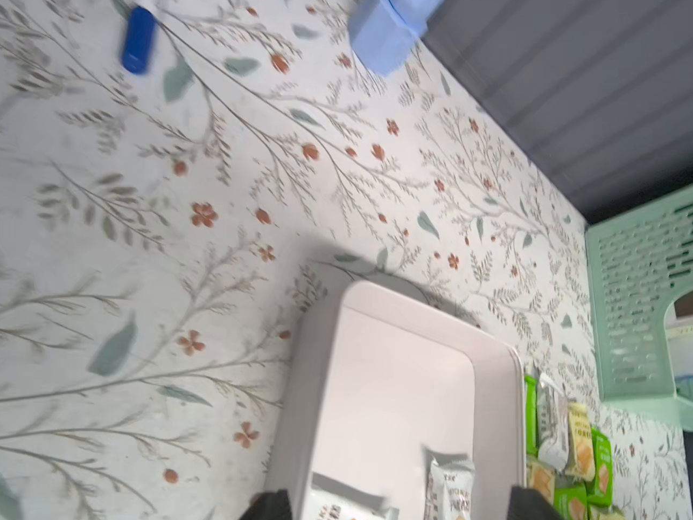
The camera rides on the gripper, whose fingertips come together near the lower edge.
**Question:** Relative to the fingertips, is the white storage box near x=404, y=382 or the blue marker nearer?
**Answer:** white storage box

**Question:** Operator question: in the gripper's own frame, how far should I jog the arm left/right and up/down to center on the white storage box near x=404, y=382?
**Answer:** 9 mm to the right, then 103 mm down

